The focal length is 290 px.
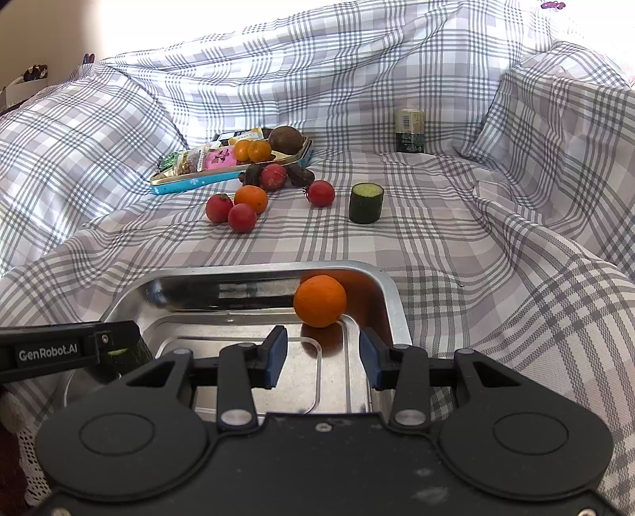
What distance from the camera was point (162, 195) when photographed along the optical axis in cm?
45.8

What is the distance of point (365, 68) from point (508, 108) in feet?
0.96

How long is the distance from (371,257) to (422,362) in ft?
0.64

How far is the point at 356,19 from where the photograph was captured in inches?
17.63

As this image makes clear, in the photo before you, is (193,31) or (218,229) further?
(193,31)

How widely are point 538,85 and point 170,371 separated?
49.2cm

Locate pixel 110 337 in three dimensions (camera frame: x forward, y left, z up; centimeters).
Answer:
(13.7, 12.7, -4.6)

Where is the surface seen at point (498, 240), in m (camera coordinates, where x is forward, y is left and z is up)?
(0.239, -0.160, 0.019)

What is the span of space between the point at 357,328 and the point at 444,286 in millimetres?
81

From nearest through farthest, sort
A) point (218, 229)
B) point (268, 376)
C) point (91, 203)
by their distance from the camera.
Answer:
point (268, 376)
point (218, 229)
point (91, 203)

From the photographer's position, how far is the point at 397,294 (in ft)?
0.70

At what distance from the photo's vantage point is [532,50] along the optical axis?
1.287 feet

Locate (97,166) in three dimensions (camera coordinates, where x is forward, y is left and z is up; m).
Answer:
(0.419, 0.432, 0.179)

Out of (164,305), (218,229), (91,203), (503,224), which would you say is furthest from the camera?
(91,203)

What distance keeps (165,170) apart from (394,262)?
0.48 metres

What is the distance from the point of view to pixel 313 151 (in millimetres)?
587

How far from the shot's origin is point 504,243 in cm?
21.5

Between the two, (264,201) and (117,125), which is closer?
(264,201)

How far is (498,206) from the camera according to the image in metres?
0.24

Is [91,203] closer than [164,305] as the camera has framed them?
No

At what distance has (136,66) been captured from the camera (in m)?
0.51

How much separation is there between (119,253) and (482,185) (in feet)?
1.58

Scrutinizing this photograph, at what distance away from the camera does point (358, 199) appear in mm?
313
